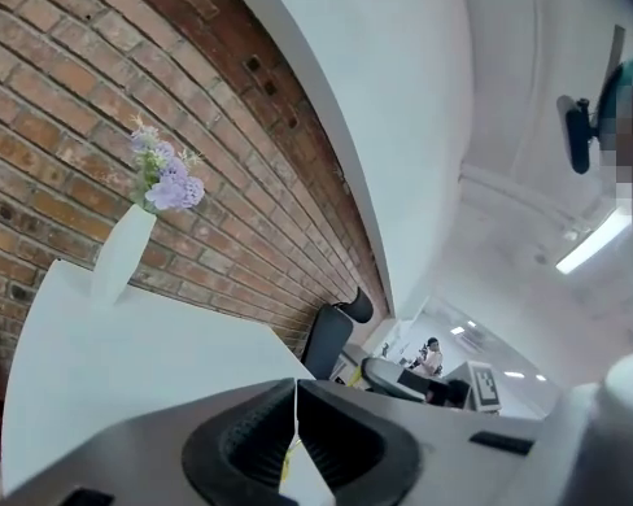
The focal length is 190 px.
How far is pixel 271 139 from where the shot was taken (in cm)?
52.4

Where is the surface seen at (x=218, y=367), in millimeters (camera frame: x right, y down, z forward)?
(-228, 266, 375)

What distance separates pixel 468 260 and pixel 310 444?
394.7cm

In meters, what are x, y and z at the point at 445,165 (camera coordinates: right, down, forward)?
(0.968, -0.678, 1.331)

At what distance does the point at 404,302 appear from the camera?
267.8cm

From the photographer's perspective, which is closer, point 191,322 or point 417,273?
point 191,322

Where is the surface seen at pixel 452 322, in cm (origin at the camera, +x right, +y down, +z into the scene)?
(350.6, 165.0, 434.8)

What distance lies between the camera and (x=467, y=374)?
182 millimetres

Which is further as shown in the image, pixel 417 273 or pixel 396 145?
pixel 417 273

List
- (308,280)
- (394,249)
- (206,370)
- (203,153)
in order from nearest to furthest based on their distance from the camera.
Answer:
(206,370) < (203,153) < (308,280) < (394,249)

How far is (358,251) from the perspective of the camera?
1.201m

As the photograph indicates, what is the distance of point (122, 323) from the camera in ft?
0.865

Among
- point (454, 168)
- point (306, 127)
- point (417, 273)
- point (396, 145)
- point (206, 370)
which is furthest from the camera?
point (417, 273)

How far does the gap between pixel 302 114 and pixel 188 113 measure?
0.333 m

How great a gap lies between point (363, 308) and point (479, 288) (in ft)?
9.566

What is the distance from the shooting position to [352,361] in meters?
1.546

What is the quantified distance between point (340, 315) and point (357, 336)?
1.372m

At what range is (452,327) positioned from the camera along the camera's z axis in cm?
440.6

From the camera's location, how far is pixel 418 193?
1128 mm

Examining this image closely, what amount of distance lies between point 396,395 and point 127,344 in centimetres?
43.9

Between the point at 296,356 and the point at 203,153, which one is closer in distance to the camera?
the point at 203,153

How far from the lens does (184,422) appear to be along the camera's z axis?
0.045 m

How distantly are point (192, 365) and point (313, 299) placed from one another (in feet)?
2.595
